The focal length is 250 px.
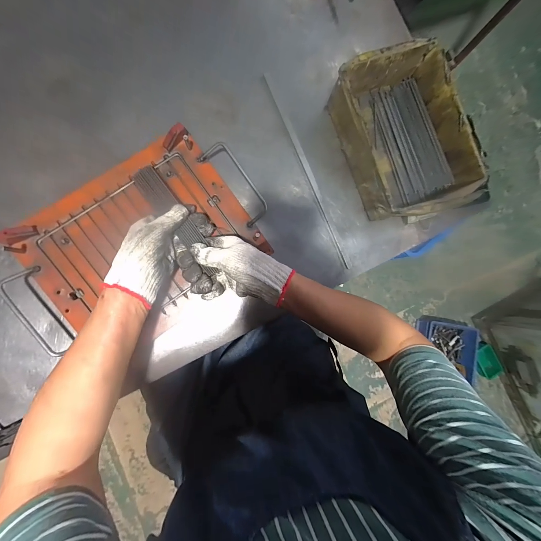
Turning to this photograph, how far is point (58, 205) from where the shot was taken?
0.37 metres

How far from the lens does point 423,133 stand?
0.44m

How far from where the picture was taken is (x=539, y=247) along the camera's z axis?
130.4cm

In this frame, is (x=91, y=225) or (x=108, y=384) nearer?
(x=108, y=384)

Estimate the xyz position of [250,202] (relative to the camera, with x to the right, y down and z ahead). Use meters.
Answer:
(-0.034, -0.113, 0.420)

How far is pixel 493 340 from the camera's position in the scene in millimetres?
1124

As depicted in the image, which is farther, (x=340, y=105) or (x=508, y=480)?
(x=340, y=105)

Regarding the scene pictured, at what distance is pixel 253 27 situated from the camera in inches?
16.57

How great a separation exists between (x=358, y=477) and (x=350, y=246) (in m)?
0.32

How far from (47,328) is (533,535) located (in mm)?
542

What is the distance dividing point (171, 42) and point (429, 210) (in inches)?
19.54

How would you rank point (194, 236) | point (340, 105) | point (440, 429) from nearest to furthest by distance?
point (440, 429) < point (194, 236) < point (340, 105)

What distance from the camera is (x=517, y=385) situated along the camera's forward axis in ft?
3.56

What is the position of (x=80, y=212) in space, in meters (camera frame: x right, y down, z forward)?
(-0.281, -0.087, 0.375)

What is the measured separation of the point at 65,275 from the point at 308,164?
1.362 ft

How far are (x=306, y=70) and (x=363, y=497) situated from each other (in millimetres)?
577

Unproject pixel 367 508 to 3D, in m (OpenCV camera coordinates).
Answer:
(0.077, 0.190, 0.202)

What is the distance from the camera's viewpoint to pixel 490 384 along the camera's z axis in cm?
115.1

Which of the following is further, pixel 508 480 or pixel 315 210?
pixel 315 210

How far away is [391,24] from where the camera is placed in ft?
1.56

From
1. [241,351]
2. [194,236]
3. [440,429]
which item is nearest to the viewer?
[440,429]

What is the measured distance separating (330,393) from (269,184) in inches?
14.16

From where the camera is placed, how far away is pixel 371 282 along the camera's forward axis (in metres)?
1.18
